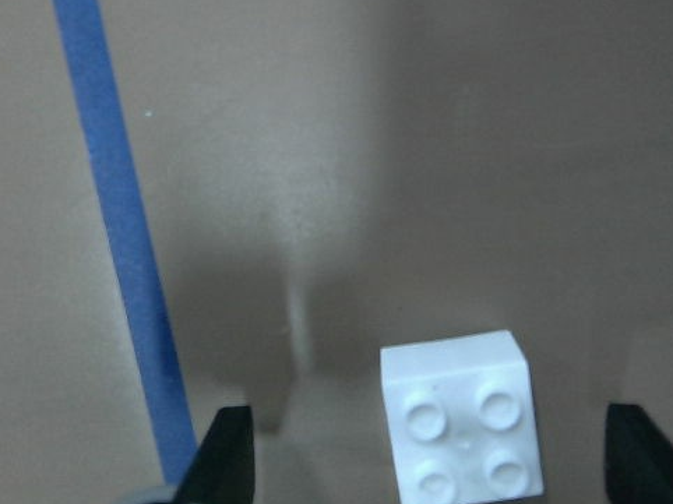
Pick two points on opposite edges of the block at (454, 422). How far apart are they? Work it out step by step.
Real span ≈ 3.3 cm
Endpoints: (389, 432), (535, 411)
Span in pixels = √((535 − 389)² + (432 − 411)²) = 148 px
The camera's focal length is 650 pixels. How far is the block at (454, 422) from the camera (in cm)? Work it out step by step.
Distance from the camera = focal length × real span ÷ span in pixels = 650 × 3.3 ÷ 148 = 14.5 cm
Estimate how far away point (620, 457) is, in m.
0.139
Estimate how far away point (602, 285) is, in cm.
15.9
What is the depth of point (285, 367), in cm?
16.1
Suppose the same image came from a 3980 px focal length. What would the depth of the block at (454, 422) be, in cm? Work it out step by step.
Distance from the camera = focal length × real span ÷ span in pixels = 3980 × 3.3 ÷ 148 = 88.7 cm
